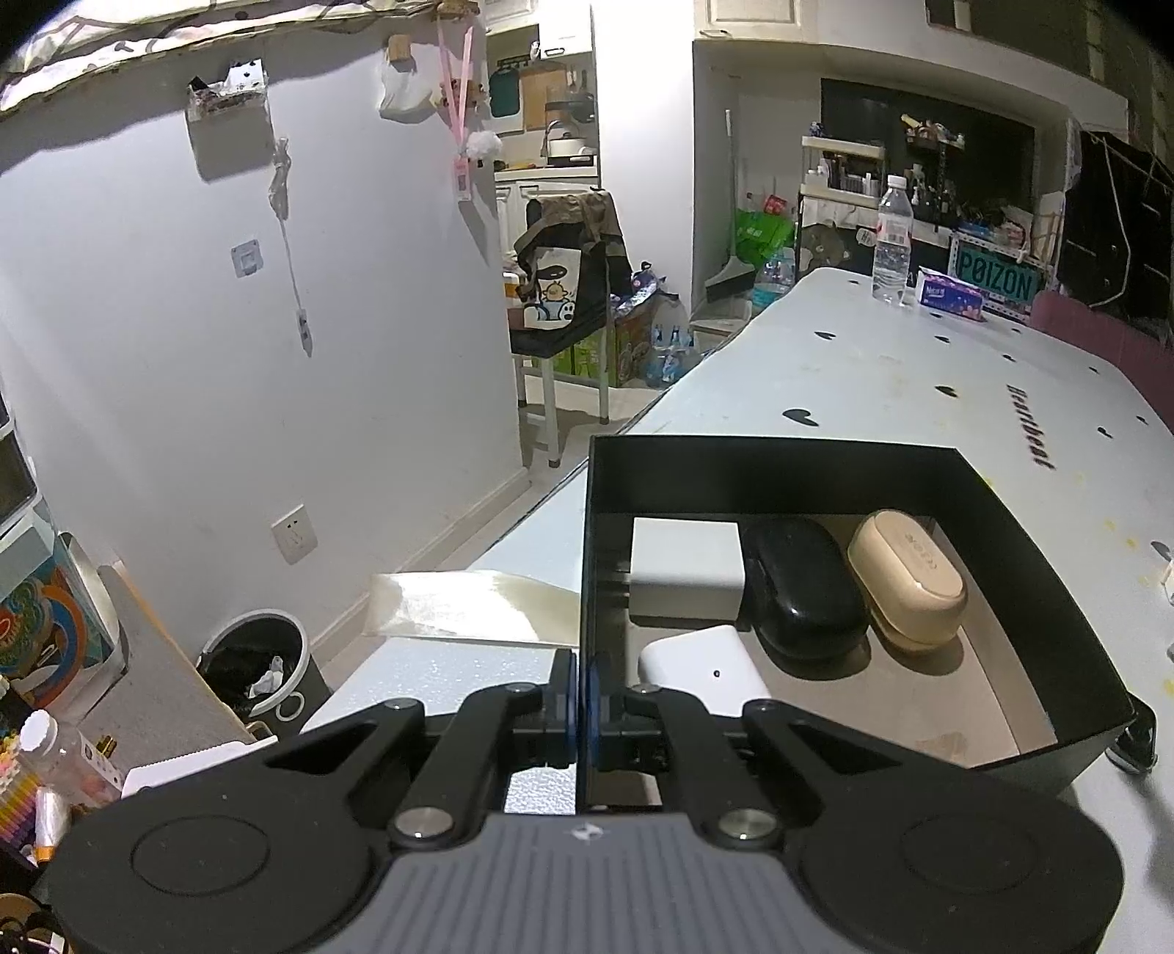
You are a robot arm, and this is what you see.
which way does the black box @ x=703, y=478 move in the image to get to the purple tissue pack, up or down?
A. up
B. down
A
To reach the white block @ x=687, y=564, which vertical direction in the picture must the purple tissue pack travel?
A. down
B. up
A
Does the white block @ x=687, y=564 span more than 30 millimeters in width?
A. No
B. Yes
B
Moving the white block @ x=687, y=564 toward the purple tissue pack: is that a move to the left or to the right in this view?
A. left
B. right
B
